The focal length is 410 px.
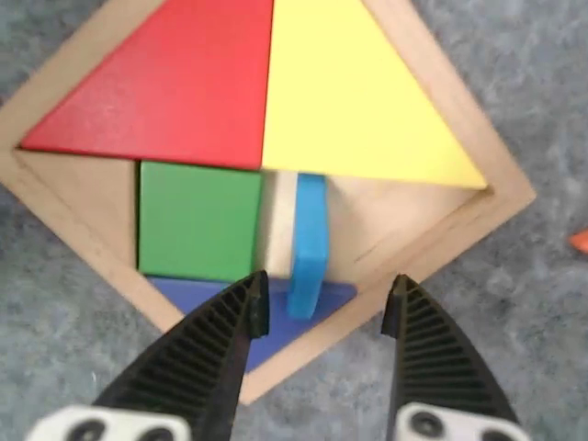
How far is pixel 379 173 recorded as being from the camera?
0.124 metres

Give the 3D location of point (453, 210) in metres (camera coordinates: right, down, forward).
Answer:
(0.049, -0.003, 0.135)

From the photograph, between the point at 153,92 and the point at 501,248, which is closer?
the point at 153,92

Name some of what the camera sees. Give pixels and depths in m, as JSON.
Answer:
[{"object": "green square", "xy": [197, 220], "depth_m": 0.126}, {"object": "tray", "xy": [501, 197], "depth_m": 0.128}]

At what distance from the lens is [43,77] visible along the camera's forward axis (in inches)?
4.44

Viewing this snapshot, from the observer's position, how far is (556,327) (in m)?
0.152

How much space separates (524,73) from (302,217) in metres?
0.081

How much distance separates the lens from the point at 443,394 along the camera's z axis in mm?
83

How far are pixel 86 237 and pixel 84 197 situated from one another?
0.013m

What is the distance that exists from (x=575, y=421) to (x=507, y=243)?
0.087m

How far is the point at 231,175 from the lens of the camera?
4.79 inches

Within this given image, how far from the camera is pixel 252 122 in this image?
0.117 meters

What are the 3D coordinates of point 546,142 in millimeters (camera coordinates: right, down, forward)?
(78, -25, 133)

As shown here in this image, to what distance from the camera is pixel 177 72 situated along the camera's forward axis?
0.113m

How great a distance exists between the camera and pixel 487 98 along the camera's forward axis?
128mm

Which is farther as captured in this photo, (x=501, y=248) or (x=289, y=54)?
(x=501, y=248)

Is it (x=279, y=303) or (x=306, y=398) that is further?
(x=306, y=398)

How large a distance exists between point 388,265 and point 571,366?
0.087m
